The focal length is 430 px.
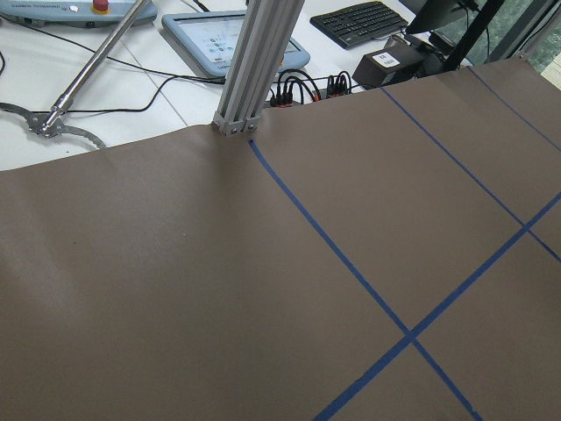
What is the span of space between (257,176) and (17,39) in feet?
1.742

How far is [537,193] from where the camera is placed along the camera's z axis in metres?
0.843

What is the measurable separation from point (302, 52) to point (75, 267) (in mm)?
756

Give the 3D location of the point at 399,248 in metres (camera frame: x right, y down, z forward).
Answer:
(0.127, 0.054, 0.612)

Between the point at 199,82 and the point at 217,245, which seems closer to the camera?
the point at 217,245

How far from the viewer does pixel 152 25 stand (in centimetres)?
91.8

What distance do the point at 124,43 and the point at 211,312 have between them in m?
0.653

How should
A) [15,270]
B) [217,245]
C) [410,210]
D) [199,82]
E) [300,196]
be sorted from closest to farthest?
[15,270] → [217,245] → [300,196] → [410,210] → [199,82]

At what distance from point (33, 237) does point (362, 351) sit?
0.374 m

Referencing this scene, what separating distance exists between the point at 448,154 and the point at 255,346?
551 millimetres

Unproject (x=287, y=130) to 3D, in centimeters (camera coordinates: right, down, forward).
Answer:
(-3.9, -13.1, 68.8)

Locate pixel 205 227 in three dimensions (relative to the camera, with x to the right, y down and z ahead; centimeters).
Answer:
(-12.8, 2.0, 51.8)

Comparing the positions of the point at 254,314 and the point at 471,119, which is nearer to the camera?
the point at 254,314

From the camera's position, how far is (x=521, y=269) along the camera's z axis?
2.225ft

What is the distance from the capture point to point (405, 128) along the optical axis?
822 millimetres

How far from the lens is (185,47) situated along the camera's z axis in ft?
2.909

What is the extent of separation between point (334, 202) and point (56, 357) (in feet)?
1.272

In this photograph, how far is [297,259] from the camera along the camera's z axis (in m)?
0.538

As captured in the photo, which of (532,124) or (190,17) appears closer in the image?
(190,17)

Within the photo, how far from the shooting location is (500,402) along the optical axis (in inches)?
20.06

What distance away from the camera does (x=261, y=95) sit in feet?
1.990

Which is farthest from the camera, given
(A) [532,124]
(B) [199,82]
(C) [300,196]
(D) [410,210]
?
(A) [532,124]

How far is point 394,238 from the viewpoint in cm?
62.3
